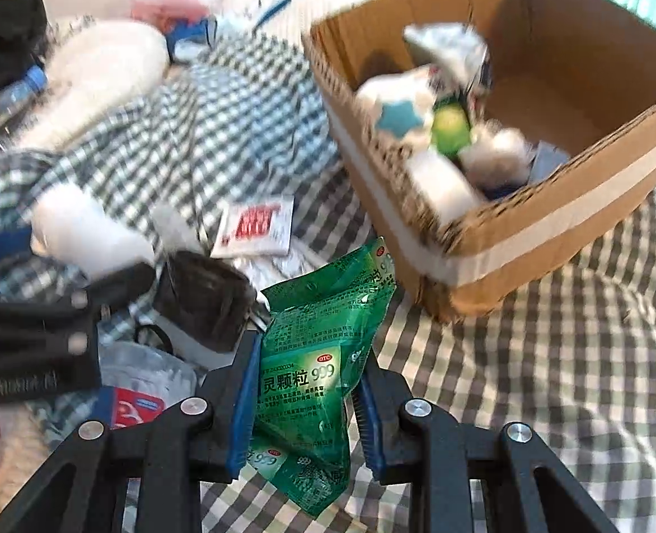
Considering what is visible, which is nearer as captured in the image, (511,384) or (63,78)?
(511,384)

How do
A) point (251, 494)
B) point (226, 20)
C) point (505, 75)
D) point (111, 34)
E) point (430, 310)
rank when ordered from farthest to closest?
point (226, 20), point (111, 34), point (505, 75), point (430, 310), point (251, 494)

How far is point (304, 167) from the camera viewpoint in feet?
1.057

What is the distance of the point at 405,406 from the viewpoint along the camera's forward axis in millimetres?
79

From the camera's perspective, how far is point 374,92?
201 mm

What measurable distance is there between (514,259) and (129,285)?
184 mm

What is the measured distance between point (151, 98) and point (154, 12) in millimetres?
298

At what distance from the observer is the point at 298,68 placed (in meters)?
0.398

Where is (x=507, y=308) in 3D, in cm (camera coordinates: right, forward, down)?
(13.4, 23.1, 3.2)

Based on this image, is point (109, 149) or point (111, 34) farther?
point (111, 34)

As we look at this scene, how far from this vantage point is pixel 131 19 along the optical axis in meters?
0.441

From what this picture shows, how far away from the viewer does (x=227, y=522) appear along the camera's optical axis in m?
0.151

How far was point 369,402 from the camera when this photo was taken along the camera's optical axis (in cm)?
8.6

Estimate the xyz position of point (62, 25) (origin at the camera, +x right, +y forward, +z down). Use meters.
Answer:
(-0.465, 0.361, -0.429)

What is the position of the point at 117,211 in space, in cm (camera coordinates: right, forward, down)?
(-18.9, 26.7, -4.8)

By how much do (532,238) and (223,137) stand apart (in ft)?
0.983

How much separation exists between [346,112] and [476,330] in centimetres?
17.0

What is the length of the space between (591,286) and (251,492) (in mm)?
274

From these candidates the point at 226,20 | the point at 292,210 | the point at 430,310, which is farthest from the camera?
the point at 226,20

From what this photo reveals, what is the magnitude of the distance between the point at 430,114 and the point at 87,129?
32.0 cm

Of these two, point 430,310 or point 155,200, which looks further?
point 155,200

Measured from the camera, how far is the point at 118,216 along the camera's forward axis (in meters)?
0.266

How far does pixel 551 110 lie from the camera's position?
289 mm
